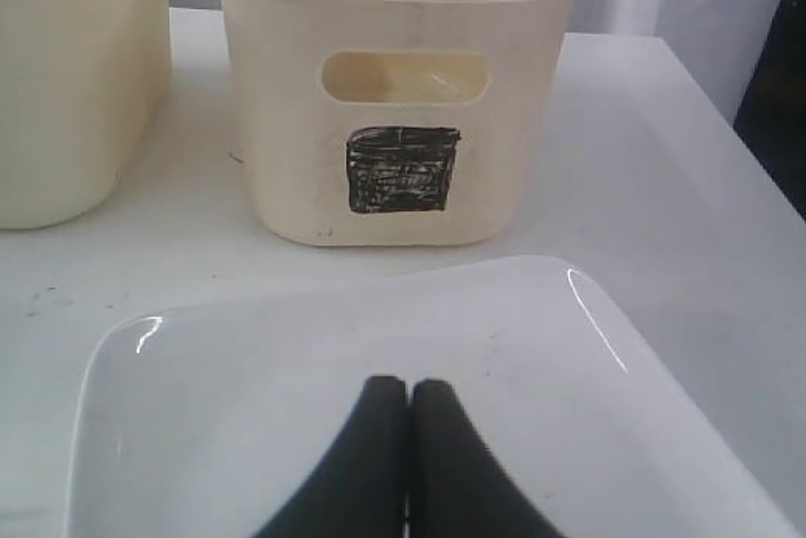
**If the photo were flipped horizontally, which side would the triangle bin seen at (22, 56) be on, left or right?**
right

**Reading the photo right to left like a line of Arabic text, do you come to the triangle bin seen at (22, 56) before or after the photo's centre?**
after

